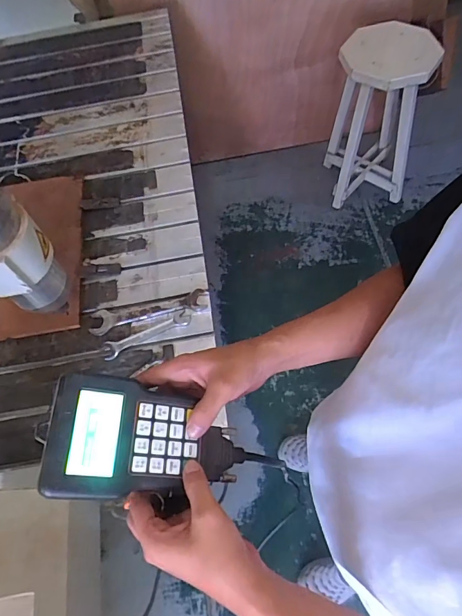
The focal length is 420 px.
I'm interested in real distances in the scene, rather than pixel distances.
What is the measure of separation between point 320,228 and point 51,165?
1155 mm

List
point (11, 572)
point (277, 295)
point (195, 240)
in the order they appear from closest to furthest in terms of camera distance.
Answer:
point (11, 572), point (195, 240), point (277, 295)

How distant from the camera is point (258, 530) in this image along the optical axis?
4.410 ft

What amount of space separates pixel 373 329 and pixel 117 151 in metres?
0.927

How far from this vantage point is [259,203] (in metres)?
1.992

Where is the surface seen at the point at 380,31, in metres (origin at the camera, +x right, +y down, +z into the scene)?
(0.534, -0.990, 1.508)

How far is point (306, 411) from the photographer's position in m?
1.522

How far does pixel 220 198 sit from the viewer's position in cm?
199.5

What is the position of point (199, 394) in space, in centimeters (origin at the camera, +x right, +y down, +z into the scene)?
(-3.3, 9.1, 44.4)

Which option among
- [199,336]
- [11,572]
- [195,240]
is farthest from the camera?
[195,240]

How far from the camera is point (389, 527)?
1.120 feet

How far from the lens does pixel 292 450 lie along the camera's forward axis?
1418 mm

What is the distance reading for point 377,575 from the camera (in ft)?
1.147

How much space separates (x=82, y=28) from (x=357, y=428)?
158.9 cm

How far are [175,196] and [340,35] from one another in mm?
1302

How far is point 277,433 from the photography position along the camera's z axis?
1.514 metres

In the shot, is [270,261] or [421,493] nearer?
[421,493]

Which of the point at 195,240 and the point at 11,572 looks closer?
the point at 11,572

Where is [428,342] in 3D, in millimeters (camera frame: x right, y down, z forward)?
(154, 27, 327)

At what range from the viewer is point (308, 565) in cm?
127.3

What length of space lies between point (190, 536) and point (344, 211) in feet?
5.821

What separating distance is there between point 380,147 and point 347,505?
6.245 ft

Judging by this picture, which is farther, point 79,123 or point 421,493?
point 79,123
